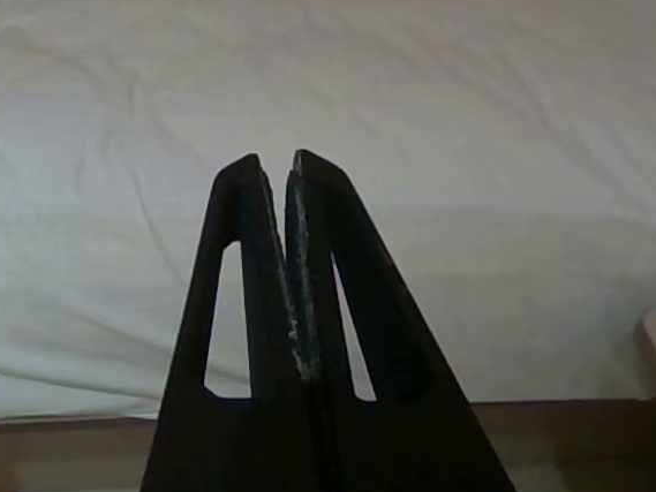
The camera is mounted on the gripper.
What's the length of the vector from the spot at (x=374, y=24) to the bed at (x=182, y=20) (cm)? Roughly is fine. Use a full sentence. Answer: The distance separating the spot at (x=374, y=24) and the bed at (x=182, y=20) is roughly 17 cm.
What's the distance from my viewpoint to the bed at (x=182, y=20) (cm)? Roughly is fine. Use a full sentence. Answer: The z-distance from the camera to the bed at (x=182, y=20) is 62 cm.
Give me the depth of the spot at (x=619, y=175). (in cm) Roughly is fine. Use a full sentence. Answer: The spot at (x=619, y=175) lies at roughly 56 cm from the camera.
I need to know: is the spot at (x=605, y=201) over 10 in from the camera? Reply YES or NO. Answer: YES
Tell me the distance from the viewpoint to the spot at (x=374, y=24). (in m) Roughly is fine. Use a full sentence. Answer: The estimated depth of the spot at (x=374, y=24) from the camera is 0.64 m.
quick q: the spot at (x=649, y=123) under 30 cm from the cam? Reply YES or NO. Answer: NO
